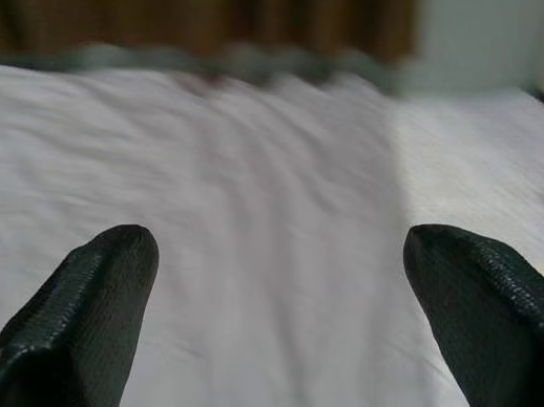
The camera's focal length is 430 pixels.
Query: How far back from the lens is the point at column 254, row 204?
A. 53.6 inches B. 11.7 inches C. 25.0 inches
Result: C
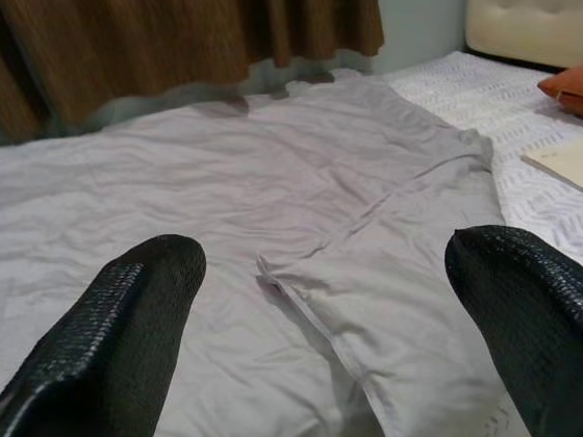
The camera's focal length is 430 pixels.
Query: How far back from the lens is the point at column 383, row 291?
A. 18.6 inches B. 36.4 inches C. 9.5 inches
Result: A
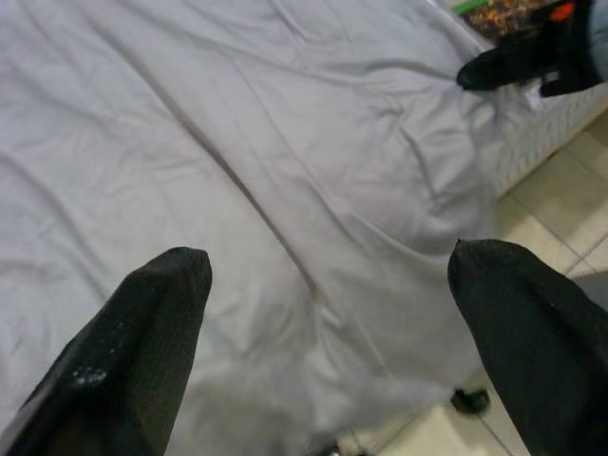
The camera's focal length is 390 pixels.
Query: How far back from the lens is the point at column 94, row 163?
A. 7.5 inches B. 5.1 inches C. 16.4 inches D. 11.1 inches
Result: D
